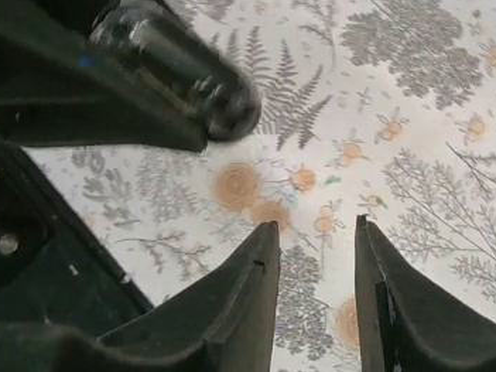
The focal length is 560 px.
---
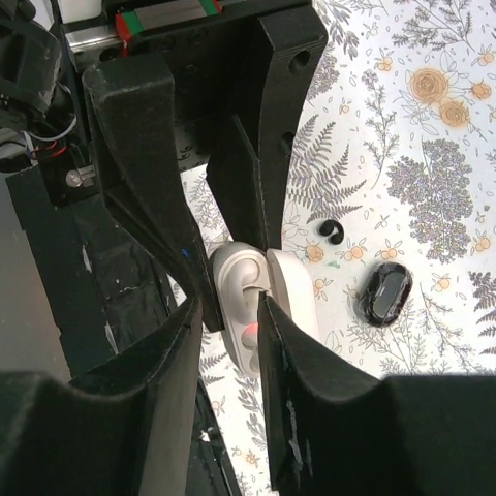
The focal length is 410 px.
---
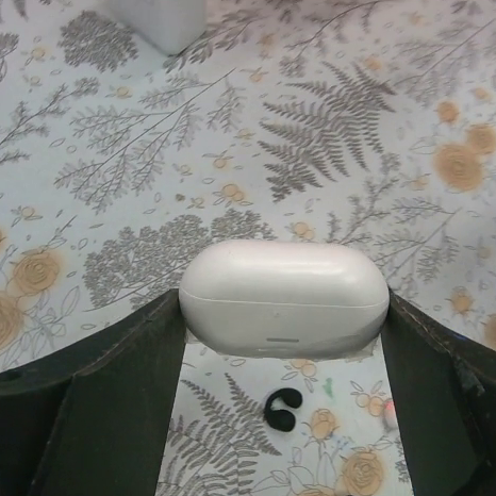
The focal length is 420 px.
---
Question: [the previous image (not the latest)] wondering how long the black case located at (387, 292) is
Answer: 2.6 in

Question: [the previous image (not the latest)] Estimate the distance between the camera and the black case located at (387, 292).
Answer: 15.6 in

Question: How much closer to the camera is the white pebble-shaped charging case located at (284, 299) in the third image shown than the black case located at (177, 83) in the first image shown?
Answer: 2.7 in

